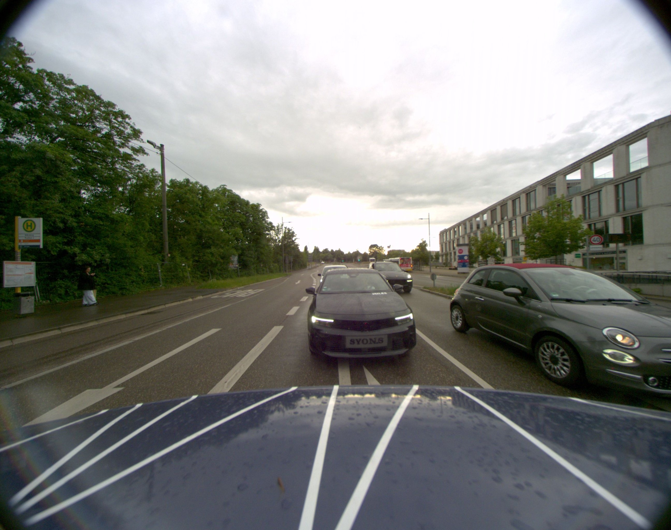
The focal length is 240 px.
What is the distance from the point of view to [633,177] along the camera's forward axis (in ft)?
84.2

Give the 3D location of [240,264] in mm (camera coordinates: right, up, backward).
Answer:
(-13904, 455, -33928)

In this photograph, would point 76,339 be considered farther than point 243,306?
No

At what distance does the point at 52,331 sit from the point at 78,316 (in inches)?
89.8

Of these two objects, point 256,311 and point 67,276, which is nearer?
point 256,311

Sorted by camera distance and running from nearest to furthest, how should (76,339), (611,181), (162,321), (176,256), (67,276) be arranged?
(76,339) → (162,321) → (67,276) → (176,256) → (611,181)

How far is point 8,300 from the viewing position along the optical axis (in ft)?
31.0

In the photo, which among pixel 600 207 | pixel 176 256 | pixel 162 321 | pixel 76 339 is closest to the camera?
pixel 76 339

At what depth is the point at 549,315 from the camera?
3073 mm

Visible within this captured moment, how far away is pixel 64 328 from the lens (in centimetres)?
694

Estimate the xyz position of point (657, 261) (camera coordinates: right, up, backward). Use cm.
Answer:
(3220, 60, -2365)

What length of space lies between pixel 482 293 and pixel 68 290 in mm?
17691

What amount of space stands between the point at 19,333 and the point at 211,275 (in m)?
18.7

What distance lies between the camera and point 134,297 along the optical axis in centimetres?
1381

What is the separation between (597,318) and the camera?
2913 millimetres

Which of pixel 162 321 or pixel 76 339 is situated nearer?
pixel 76 339

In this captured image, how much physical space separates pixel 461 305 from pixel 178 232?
2772cm

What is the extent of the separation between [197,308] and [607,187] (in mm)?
44213

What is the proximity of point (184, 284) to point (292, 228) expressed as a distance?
47233 mm

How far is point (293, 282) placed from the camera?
23405 mm

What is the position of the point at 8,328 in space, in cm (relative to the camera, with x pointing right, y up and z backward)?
(-973, -180, -697)

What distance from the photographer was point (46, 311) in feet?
31.5

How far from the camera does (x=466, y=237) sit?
230 feet
